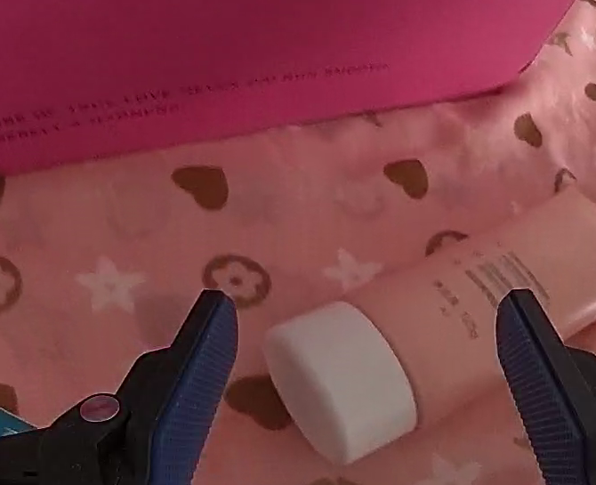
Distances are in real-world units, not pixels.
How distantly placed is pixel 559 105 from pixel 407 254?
0.14 m

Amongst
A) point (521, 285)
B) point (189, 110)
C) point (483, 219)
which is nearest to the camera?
point (521, 285)

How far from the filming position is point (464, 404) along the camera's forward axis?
0.488 feet

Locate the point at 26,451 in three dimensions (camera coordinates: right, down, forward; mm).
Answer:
(-43, 34, 75)

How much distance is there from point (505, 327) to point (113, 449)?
77 millimetres

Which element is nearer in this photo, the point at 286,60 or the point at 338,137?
the point at 286,60

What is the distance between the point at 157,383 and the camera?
0.09 metres

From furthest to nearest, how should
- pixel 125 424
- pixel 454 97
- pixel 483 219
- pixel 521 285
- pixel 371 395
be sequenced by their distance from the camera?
pixel 454 97
pixel 483 219
pixel 521 285
pixel 371 395
pixel 125 424

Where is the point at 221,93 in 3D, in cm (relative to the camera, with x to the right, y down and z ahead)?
(-2.7, -5.0, 18.1)

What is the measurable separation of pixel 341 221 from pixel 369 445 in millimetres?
86

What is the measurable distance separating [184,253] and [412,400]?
0.277 ft

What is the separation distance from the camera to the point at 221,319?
0.375ft

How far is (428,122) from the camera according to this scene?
23.0 cm

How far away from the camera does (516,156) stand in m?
0.23

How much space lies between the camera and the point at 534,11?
0.20 meters

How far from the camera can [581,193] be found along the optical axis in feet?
0.73

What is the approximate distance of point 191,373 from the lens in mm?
94

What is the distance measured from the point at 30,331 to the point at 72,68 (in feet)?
0.26

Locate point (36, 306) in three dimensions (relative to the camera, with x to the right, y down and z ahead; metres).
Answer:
(-0.080, 0.022, 0.154)

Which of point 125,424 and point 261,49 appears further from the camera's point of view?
point 261,49

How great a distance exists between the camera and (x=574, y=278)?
6.88 inches

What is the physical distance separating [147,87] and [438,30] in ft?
0.37

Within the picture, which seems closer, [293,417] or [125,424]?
[125,424]
